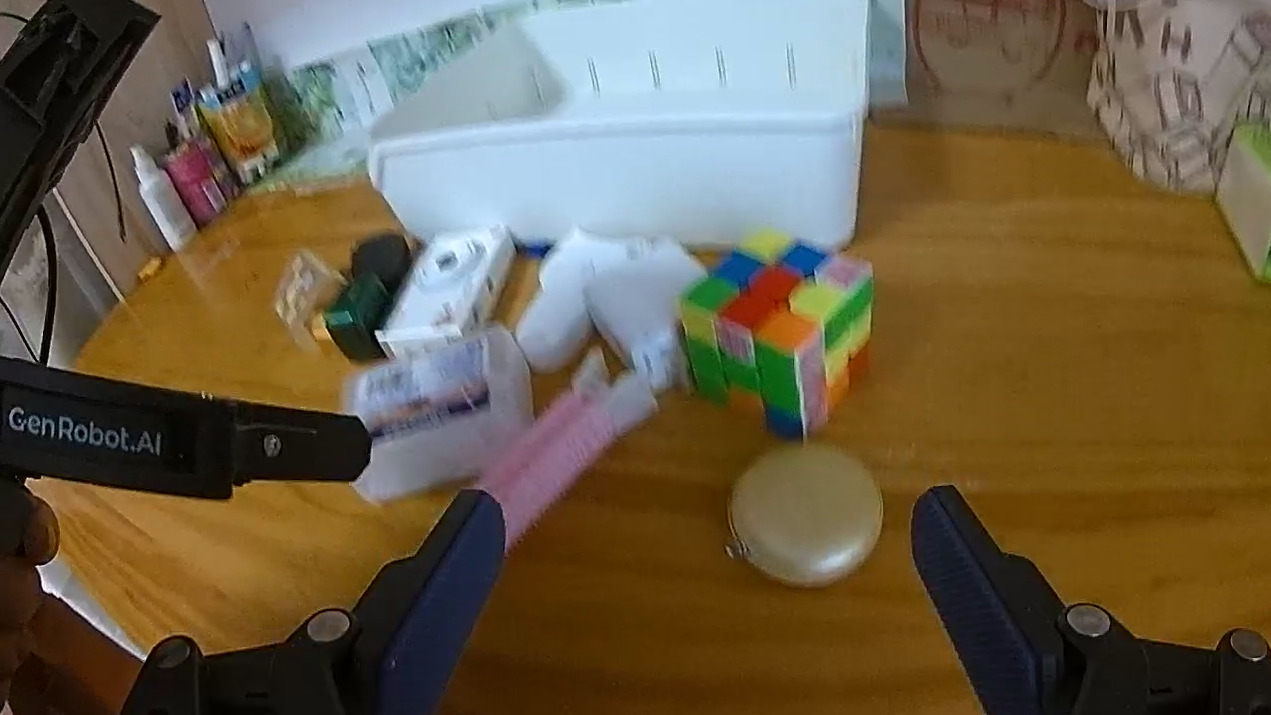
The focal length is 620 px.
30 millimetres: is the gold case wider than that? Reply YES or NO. YES
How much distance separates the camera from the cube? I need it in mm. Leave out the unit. 214
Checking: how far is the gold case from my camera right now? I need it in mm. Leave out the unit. 197
